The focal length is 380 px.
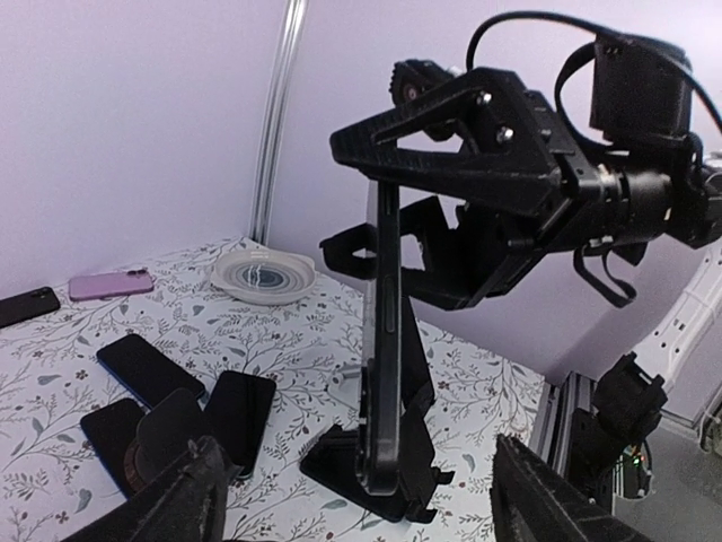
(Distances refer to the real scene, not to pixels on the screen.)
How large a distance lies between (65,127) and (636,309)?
3.101ft

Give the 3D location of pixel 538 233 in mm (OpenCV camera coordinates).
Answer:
(82, -15, 161)

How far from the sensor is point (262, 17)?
657mm

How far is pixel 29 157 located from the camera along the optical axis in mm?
403

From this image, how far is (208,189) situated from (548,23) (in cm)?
69.8

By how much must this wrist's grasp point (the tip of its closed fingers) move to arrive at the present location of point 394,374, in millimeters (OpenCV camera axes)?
(10, -21, 12)

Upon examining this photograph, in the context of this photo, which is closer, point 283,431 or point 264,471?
point 264,471

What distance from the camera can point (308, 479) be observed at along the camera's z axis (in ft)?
1.097

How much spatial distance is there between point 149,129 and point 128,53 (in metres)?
0.141

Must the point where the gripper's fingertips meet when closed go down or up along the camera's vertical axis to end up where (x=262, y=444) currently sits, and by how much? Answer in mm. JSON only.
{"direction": "down", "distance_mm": 133}

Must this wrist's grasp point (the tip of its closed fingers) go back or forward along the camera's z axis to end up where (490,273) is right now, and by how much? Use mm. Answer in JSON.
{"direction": "forward", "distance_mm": 85}

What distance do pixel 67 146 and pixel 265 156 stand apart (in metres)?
0.440

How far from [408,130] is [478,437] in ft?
1.346

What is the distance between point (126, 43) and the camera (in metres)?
0.462

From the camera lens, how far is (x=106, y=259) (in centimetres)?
58.4

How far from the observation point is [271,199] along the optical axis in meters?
0.861

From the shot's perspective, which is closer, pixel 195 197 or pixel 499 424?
pixel 499 424

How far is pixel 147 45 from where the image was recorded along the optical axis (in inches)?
19.42

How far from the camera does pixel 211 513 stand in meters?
0.079

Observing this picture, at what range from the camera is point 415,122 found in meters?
0.141

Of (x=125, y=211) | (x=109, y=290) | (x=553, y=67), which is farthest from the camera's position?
(x=125, y=211)

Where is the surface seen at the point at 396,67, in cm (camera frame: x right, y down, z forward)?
(2.4, -12.4, 21.8)

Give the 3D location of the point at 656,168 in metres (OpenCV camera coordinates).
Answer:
(0.175, -0.057, 0.174)

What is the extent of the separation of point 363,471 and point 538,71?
0.618m

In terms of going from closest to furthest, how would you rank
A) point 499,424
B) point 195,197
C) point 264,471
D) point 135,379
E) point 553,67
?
point 264,471
point 135,379
point 499,424
point 553,67
point 195,197

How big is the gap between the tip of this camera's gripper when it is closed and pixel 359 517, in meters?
0.277

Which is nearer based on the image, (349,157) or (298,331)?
(349,157)
